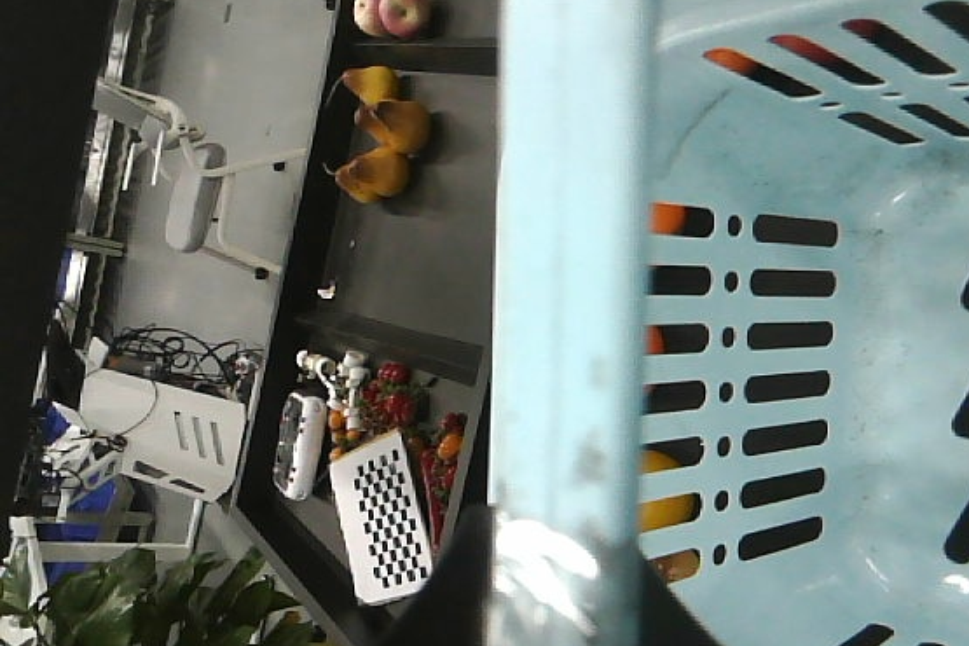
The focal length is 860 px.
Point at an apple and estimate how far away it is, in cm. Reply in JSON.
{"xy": [405, 6], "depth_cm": 126.9}
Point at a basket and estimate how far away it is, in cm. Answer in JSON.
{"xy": [882, 302], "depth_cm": 29.7}
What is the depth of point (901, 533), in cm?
29.9
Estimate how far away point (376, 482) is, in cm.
116.9
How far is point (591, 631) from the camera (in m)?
0.080
